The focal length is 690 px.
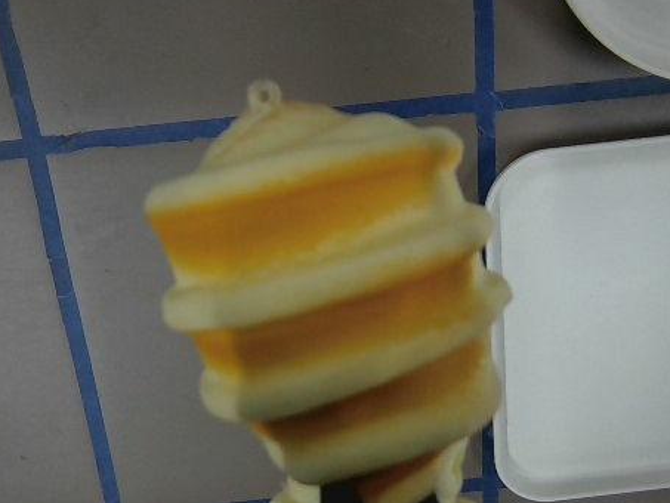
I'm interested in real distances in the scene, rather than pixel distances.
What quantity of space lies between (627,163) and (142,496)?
0.350 metres

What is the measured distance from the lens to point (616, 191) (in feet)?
1.252

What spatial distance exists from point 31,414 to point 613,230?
0.356 meters

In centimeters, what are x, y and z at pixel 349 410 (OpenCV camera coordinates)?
(0.3, 2.8, 12.0)

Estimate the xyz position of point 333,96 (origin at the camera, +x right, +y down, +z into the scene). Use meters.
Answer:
(-0.001, -0.081, 0.358)

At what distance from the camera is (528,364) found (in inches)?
16.29

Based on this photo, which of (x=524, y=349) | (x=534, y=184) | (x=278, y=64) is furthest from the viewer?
(x=524, y=349)

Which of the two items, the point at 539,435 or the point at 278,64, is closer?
the point at 278,64

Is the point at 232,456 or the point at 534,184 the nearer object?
the point at 534,184

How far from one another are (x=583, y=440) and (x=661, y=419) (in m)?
0.050

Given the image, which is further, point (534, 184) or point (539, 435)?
point (539, 435)

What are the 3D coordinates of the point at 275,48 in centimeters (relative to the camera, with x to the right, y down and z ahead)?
(-3.0, -10.4, 34.8)

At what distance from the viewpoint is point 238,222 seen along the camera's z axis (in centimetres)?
11.3

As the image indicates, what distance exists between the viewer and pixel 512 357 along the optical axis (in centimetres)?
41.2

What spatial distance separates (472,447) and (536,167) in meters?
0.179

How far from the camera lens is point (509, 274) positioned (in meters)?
0.394

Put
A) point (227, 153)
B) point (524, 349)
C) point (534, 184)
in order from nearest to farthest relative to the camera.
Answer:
1. point (227, 153)
2. point (534, 184)
3. point (524, 349)

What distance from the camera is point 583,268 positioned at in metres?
0.395

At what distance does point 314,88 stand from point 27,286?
195 mm

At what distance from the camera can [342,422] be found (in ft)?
0.395

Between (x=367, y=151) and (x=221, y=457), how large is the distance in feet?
1.155

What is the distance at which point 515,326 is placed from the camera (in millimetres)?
405

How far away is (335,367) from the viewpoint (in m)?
0.117
